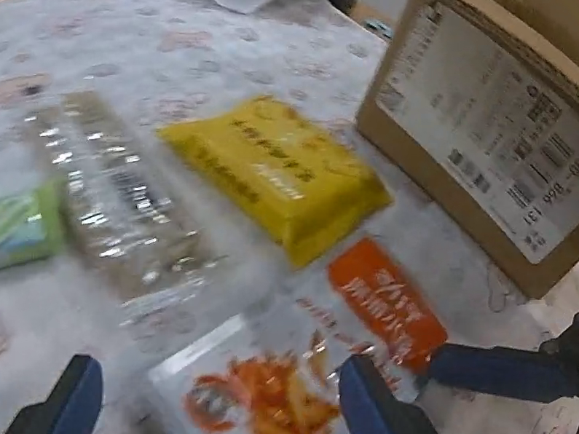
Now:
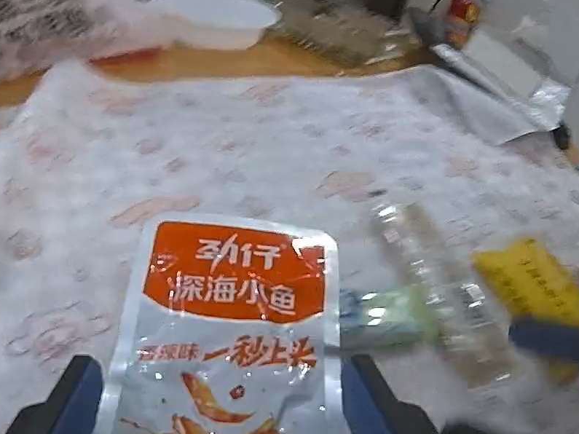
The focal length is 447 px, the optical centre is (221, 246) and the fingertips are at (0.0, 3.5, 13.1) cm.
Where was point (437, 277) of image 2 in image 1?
[90, 167]
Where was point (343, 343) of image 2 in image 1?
out of view
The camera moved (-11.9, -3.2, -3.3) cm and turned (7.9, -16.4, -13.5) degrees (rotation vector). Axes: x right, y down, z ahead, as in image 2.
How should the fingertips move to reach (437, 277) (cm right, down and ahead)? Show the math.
In image 1: (90, 167)
Lens distortion: too large to triangulate
Depth ≈ 23.5 cm
Right of the camera ≈ 12.4 cm
Down from the camera ≈ 1.8 cm
Offset = (right, down, depth) - fingertips = (12.4, 1.8, 23.5) - (0.0, 3.5, 13.1) = (12.4, -1.7, 10.4) cm
Between the fingers? no
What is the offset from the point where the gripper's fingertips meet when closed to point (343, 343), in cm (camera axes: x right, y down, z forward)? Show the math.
In image 1: out of view, so can't triangulate
Depth ≈ 19.9 cm
Right of the camera ≈ 5.7 cm
Down from the camera ≈ 4.5 cm
Offset = (right, down, depth) - fingertips = (5.7, 4.5, 19.9) - (0.0, 3.5, 13.1) = (5.7, 1.0, 6.8) cm
Between the fingers? no
